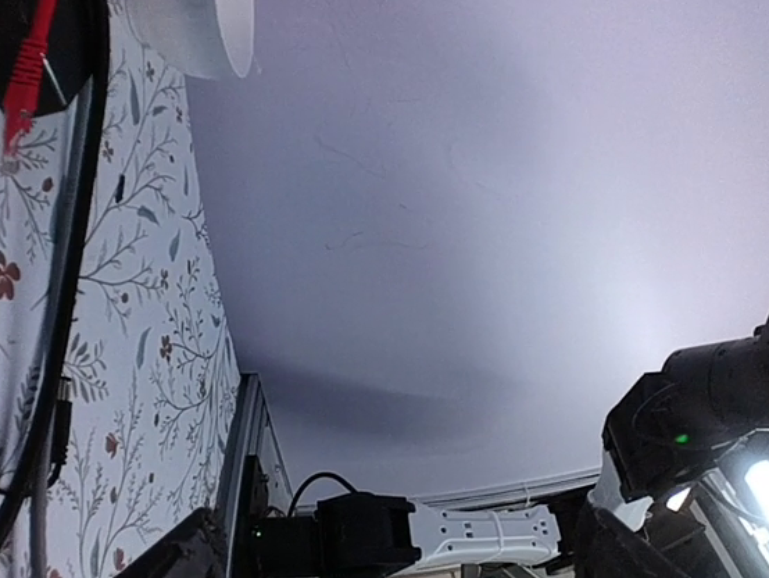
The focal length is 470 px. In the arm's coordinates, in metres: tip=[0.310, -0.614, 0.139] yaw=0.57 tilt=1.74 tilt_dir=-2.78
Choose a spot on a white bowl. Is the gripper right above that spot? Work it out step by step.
White bowl: pixel (196, 15)
Where the gripper would land: left of the image
Error right in the image: about -0.222 m, ignoring height (the point only appears right of the landing spot because of the viewpoint)
Error up in the image: about -0.093 m
Image right, in the arm's axes = (cos(yaw), sin(yaw)) = (cos(0.57), sin(0.57)) = (0.842, 0.540)
Image up, in the arm's axes = (-sin(yaw), cos(yaw)) = (-0.540, 0.842)
Move = error right * image right + error up * image up = -0.222 * (0.842, 0.540) + (-0.093) * (-0.540, 0.842) = (-0.137, -0.198) m
Target = tip + move = (0.310, -0.614) + (-0.137, -0.198) = (0.173, -0.812) m
Length of the move = sqrt((-0.137)^2 + (-0.198)^2) = 0.241 m
Lined up (within 0.02 m)? 0.241 >= 0.02, so no
